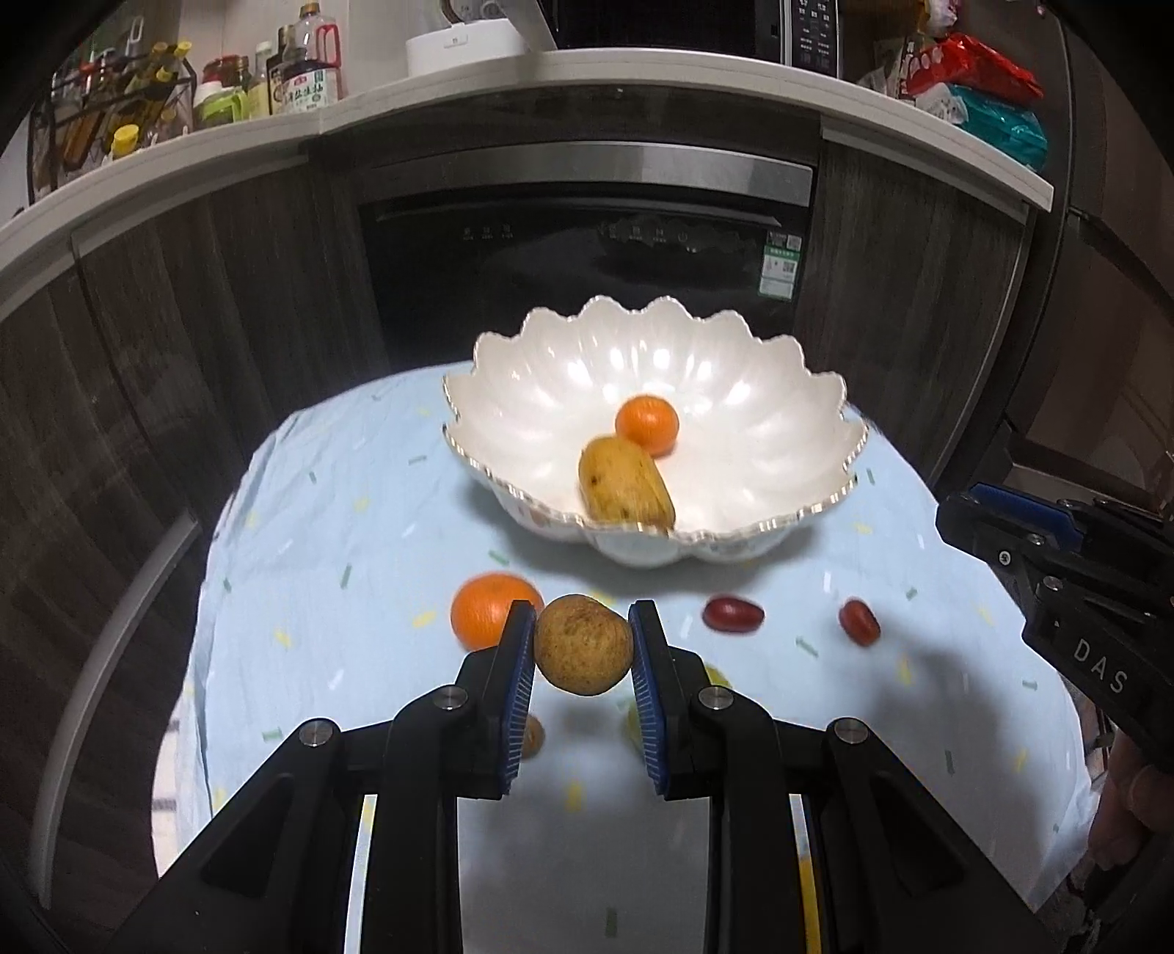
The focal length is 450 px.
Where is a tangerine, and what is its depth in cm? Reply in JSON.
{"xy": [646, 424], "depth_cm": 30.3}
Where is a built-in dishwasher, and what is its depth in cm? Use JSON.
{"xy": [588, 243], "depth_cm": 48.3}
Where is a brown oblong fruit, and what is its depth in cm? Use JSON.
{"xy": [624, 485], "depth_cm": 25.5}
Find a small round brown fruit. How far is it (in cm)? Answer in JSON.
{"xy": [584, 644], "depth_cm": 10.1}
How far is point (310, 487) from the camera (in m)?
0.307
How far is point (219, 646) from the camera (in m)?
0.204
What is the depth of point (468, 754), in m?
0.065
